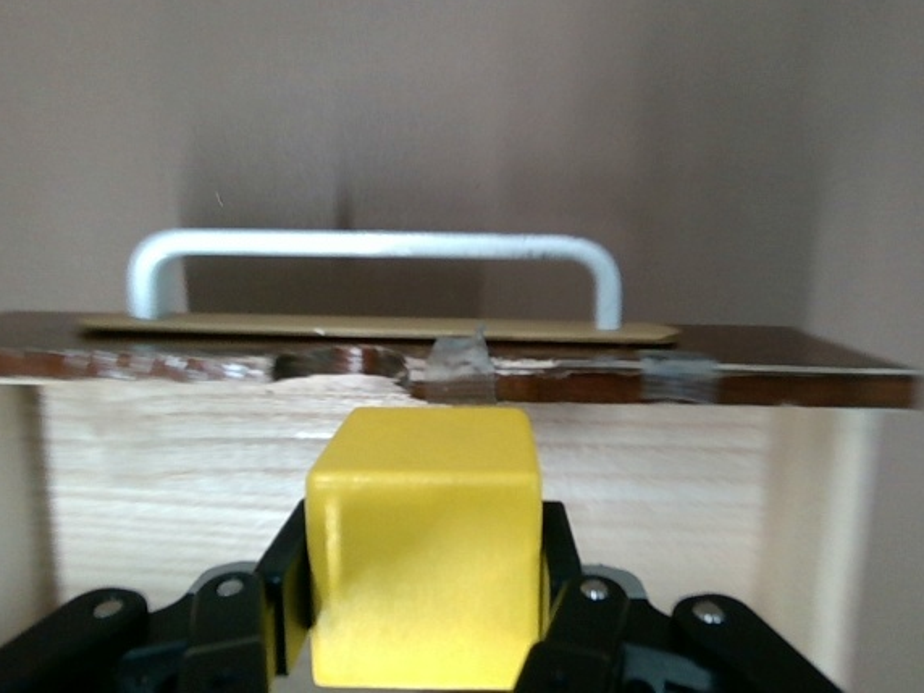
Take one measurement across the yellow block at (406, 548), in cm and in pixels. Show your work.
Physical span ≈ 5.0 cm
Opposite edges: (307, 548), (541, 548)
Span in the image = 541 - 307 = 234 px
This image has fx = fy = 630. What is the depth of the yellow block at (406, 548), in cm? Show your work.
Depth = focal length × physical span / span in the image = 630 × 5.0 / 234 = 13.5 cm
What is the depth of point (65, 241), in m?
0.372
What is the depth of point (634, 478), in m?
0.258
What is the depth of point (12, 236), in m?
0.374
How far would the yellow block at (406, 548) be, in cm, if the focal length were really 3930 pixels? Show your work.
Depth = focal length × physical span / span in the image = 3930 × 5.0 / 234 = 84.0 cm
